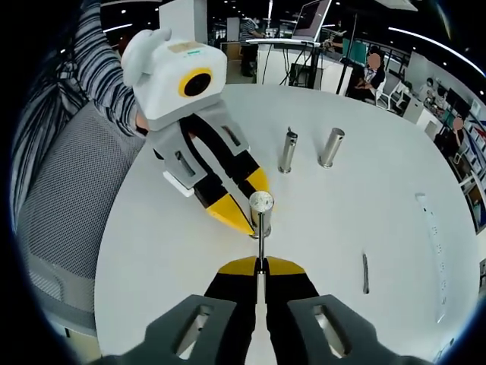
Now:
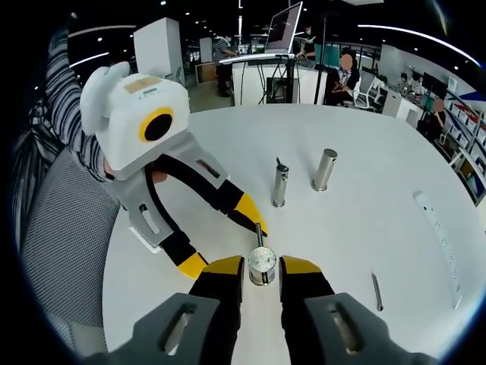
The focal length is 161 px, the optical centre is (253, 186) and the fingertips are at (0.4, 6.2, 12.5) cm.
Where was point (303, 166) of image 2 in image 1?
[313, 143]
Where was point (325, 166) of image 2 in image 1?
[332, 143]
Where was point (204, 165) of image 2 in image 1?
[228, 131]
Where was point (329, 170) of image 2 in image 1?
[335, 148]
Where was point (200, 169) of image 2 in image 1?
[223, 134]
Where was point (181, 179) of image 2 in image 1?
[204, 141]
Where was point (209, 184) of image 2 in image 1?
[229, 150]
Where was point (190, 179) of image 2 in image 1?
[213, 142]
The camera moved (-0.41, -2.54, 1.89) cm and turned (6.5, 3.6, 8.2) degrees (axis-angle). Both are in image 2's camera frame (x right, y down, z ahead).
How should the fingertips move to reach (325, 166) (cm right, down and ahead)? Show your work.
Match in image 1: (332, 143)
Lens distortion: too large to triangulate
Depth ≈ 19.7 cm
Right of the camera ≈ 9.6 cm
Down from the camera ≈ -2.7 cm
From the fingertips = (right, down, depth) - fingertips = (9.6, -2.7, 19.7) - (0.4, 6.2, 12.5) = (9.2, -8.9, 7.2) cm
Between the fingers? no
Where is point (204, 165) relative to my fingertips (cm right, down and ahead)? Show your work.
Match in image 1: (228, 131)
Lens distortion: too large to triangulate
Depth ≈ 14.6 cm
Right of the camera ≈ -4.6 cm
Down from the camera ≈ -2.0 cm
From the fingertips = (right, down, depth) - fingertips = (-4.6, -2.0, 14.6) - (0.4, 6.2, 12.5) = (-5.0, -8.2, 2.1) cm
Between the fingers? no
